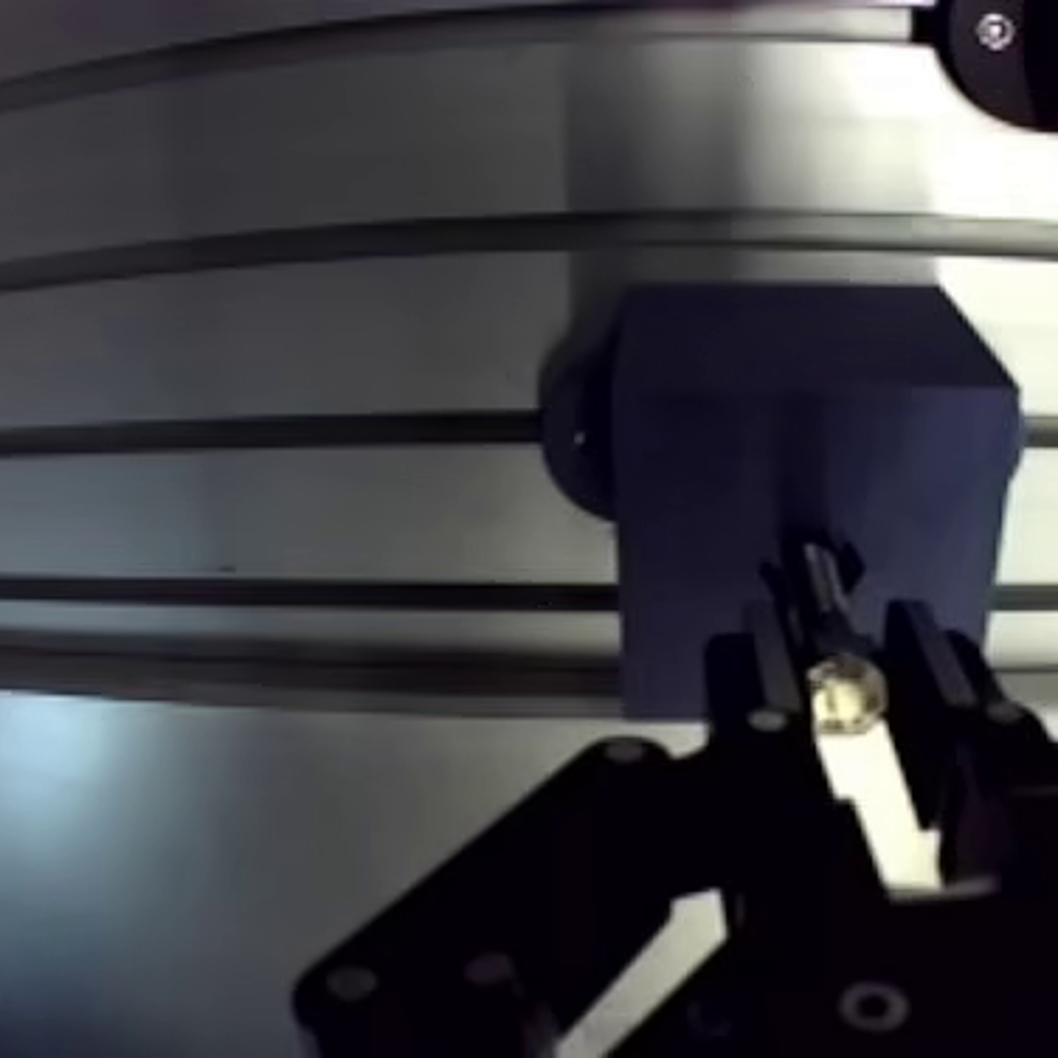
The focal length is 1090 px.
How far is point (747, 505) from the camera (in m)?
0.197
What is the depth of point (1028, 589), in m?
0.292
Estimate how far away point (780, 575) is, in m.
0.197
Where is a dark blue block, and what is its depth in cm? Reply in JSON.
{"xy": [811, 423], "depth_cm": 19.2}
